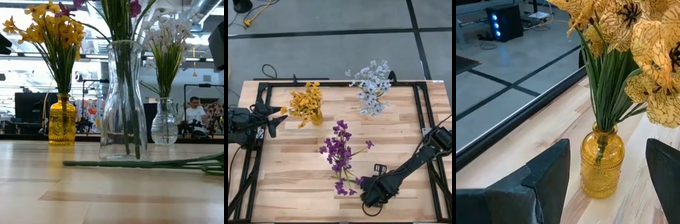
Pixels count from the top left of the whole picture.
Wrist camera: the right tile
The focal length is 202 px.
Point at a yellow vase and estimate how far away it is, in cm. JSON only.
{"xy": [601, 163], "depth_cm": 26.8}
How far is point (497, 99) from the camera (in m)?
2.07
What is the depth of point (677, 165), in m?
0.07
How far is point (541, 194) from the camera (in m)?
0.06
